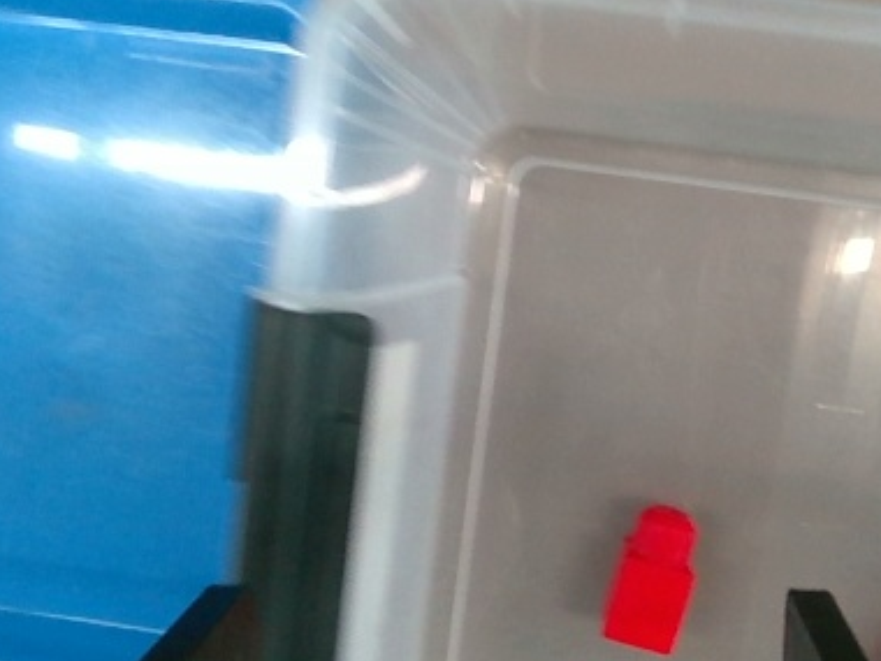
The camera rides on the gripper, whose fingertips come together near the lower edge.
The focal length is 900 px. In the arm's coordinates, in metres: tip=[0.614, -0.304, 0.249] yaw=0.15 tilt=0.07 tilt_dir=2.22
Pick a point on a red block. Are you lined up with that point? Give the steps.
Red block: at (645, 580)
Spot straight below the gripper: (573, 424)
Error right in the picture ≈ 0.031 m
Error up in the picture ≈ -0.060 m
Picture right, in the arm's axes = (cos(yaw), sin(yaw)) = (cos(0.15), sin(0.15)) = (0.989, 0.149)
Picture up, in the arm's axes = (-sin(yaw), cos(yaw)) = (-0.149, 0.989)
Move = error right × picture right + error up × picture up = 0.031 × (0.989, 0.149) + (-0.060) × (-0.149, 0.989) = (0.040, -0.055) m
New position = tip + move = (0.614, -0.304) + (0.040, -0.055) = (0.654, -0.359) m
Distance to move = √(0.040² + (-0.055)²) = 0.068 m
Lined up (within 0.02 m)? 0.068 ≥ 0.02, so no
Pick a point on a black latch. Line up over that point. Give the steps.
Black latch: at (295, 504)
Spot straight below the gripper: (573, 424)
Error right in the picture ≈ -0.068 m
Error up in the picture ≈ 0.007 m (as if seen from straight overhead; perspective puts the point's pixel below the landing spot)
Picture right, in the arm's axes = (cos(yaw), sin(yaw)) = (cos(0.15), sin(0.15)) = (0.989, 0.149)
Picture up, in the arm's axes = (-sin(yaw), cos(yaw)) = (-0.149, 0.989)
Move = error right × picture right + error up × picture up = -0.068 × (0.989, 0.149) + 0.007 × (-0.149, 0.989) = (-0.068, -0.003) m
New position = tip + move = (0.614, -0.304) + (-0.068, -0.003) = (0.546, -0.307) m
Distance to move = √((-0.068)² + (-0.003)²) = 0.068 m
Lined up before the move (within 0.02 m)? 0.068 ≥ 0.02, so no
